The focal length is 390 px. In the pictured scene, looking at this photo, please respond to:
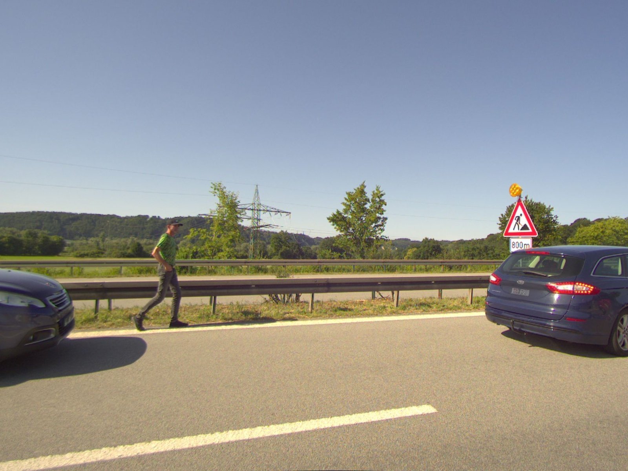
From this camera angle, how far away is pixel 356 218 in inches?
1148

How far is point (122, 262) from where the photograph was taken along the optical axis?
19065mm

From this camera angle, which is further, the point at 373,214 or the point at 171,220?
the point at 373,214

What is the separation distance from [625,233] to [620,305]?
4590 centimetres

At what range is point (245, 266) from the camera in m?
23.7

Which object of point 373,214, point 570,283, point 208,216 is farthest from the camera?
point 373,214

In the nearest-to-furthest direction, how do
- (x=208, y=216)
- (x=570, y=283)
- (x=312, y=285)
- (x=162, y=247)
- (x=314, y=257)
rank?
(x=570, y=283)
(x=162, y=247)
(x=312, y=285)
(x=314, y=257)
(x=208, y=216)

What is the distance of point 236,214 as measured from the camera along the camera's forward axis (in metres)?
25.6

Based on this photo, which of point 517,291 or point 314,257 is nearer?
point 517,291

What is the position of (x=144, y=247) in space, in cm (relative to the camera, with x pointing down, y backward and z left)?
(18, -618, 264)

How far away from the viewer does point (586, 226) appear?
4154 centimetres

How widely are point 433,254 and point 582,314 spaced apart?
80.6ft

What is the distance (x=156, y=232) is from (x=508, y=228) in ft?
29.8

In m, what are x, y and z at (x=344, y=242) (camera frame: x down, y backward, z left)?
(0.54, -29.62, -2.31)

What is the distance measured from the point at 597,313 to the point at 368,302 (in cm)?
464

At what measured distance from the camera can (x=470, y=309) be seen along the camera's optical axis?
26.4 ft

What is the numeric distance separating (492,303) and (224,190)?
2188 centimetres

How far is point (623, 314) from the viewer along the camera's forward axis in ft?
16.9

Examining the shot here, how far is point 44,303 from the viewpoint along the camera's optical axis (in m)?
4.55

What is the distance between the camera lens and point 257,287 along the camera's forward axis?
24.5ft

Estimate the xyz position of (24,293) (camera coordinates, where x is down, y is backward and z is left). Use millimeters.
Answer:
(615, -4429, 3174)

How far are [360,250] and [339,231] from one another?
241 cm
